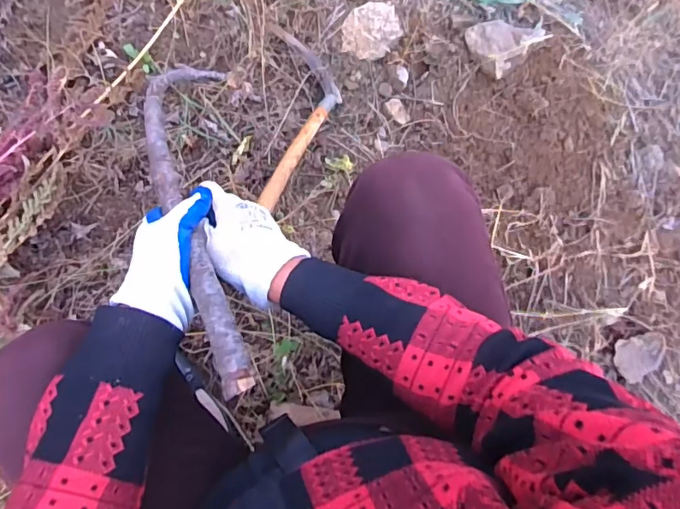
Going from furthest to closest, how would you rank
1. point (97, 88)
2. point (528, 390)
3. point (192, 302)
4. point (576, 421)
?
1. point (97, 88)
2. point (192, 302)
3. point (528, 390)
4. point (576, 421)

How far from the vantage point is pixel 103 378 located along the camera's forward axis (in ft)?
1.236

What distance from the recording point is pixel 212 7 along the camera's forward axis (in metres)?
0.911

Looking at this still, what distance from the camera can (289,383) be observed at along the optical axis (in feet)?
2.835

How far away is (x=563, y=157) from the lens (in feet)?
2.936

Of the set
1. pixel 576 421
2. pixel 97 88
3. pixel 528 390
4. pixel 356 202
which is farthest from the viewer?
pixel 97 88

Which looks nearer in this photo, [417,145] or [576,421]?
[576,421]

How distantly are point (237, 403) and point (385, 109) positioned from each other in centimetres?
57.5

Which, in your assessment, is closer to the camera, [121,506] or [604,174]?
[121,506]

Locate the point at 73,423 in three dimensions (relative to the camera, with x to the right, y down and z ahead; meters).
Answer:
(-0.197, 0.123, 0.366)

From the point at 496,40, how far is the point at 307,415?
0.699m

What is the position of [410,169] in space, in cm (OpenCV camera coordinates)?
(6.3, -8.0, 47.0)

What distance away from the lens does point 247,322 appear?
2.845 ft

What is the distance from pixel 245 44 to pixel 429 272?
66.8 cm

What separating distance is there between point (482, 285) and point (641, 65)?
830 millimetres

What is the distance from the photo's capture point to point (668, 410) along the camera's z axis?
0.903m

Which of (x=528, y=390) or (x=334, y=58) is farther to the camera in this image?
(x=334, y=58)

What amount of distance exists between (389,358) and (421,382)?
0.030 meters

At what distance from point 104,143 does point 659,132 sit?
100.6 cm

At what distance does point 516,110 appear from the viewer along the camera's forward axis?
90.3cm

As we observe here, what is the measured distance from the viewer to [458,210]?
473 millimetres

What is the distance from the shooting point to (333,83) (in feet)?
3.021

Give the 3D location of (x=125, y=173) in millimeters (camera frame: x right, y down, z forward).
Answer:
(-386, -146, 855)
